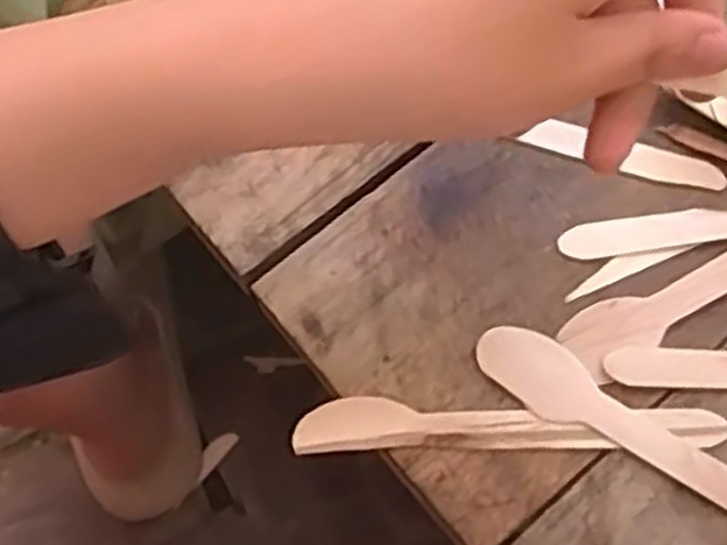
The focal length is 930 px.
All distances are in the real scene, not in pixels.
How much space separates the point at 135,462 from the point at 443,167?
39.0cm

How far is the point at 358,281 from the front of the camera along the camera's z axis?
0.362 meters

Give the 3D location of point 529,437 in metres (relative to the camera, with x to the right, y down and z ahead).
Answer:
(0.060, 0.060, 0.337)

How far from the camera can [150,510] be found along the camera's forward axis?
0.702 metres

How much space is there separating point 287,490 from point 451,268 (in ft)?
1.351

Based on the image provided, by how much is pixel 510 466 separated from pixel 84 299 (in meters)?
0.161

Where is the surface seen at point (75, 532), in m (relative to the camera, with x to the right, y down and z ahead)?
(-0.224, 0.202, 0.725)

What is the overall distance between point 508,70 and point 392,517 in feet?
1.750

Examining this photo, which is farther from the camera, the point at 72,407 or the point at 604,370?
the point at 72,407

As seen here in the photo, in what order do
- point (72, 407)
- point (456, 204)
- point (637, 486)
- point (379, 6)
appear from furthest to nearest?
1. point (72, 407)
2. point (456, 204)
3. point (637, 486)
4. point (379, 6)

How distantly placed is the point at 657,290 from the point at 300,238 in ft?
0.460

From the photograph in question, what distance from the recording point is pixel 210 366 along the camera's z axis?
78.0 centimetres

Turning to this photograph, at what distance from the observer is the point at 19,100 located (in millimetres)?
215

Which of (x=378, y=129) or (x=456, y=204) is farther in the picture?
(x=456, y=204)

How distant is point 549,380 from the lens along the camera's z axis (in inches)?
13.46

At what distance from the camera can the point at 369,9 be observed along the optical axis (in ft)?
0.719

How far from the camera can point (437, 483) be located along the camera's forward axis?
1.096 feet

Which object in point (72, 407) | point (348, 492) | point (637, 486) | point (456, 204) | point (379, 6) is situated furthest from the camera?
point (348, 492)

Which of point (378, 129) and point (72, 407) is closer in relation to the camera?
point (378, 129)

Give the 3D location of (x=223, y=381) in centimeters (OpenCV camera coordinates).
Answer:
(-11.6, 9.0, 77.3)

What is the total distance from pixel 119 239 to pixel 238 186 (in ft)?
0.425

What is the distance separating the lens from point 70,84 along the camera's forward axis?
0.214 meters

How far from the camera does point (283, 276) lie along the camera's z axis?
364mm
